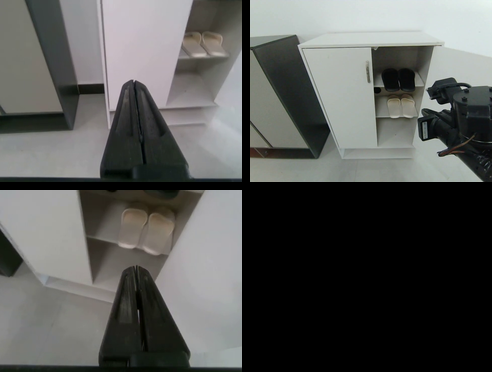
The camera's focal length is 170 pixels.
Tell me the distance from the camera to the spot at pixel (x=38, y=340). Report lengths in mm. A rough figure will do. 803 millimeters
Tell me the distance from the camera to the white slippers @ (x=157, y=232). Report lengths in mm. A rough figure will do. 565 millimeters
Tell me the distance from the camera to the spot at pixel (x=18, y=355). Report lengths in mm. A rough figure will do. 773 millimeters
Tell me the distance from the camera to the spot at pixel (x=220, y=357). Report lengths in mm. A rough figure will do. 788 millimeters
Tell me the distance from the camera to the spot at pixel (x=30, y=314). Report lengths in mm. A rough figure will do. 853 millimeters
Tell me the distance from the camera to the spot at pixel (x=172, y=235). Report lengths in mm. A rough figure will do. 561 millimeters
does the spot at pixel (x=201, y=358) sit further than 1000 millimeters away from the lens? no
